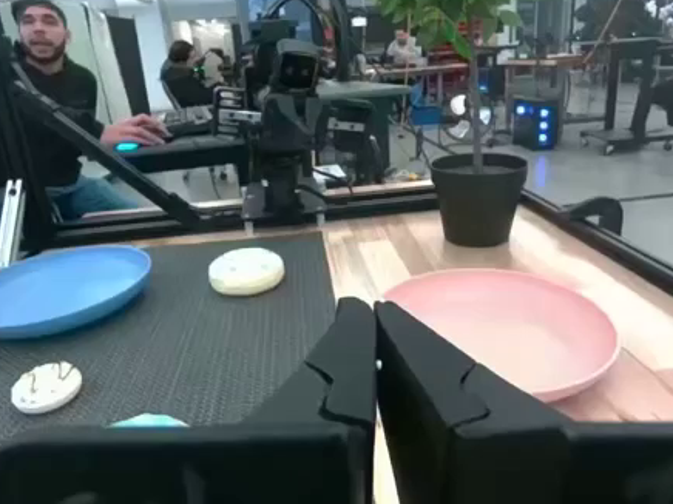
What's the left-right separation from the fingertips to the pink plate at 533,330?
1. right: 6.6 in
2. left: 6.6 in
1
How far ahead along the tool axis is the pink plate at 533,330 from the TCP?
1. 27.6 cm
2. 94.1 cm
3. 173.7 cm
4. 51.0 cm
1
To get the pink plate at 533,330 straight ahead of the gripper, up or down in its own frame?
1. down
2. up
1
